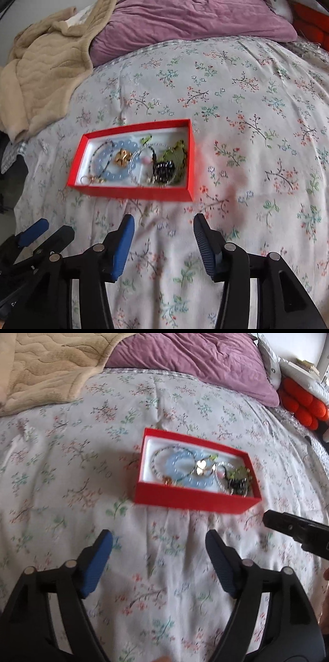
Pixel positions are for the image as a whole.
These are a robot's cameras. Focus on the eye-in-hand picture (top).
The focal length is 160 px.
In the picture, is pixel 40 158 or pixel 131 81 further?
pixel 40 158

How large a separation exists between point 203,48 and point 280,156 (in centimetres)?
31.2

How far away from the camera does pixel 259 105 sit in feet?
0.74

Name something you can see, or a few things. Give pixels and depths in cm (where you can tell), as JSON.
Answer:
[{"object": "pale blue bead bracelet", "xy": [122, 144]}, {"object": "purple duvet", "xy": [189, 20]}, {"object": "floral bedspread", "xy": [252, 121], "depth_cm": 21.6}, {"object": "red jewelry box", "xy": [138, 192], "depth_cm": 18.6}, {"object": "clear bead bracelet", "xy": [136, 166]}, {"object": "beige blanket", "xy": [42, 68]}]

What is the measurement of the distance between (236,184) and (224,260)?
0.14 m

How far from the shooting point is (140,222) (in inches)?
8.00

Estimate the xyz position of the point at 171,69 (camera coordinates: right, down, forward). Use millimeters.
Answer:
(14, -211, 298)

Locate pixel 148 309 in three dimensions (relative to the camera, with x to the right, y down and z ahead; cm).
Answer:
(-2.1, 18.8, 13.8)

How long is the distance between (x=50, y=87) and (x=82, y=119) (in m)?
0.31

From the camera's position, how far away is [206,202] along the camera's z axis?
0.640 ft

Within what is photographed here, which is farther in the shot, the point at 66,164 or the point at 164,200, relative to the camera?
the point at 66,164

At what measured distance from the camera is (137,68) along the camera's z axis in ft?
1.08

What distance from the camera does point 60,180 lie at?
293 millimetres

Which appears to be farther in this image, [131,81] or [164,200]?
[131,81]

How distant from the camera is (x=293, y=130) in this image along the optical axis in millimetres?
190

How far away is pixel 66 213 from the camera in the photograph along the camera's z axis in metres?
0.24

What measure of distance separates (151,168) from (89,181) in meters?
0.10

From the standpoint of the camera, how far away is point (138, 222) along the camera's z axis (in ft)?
0.67
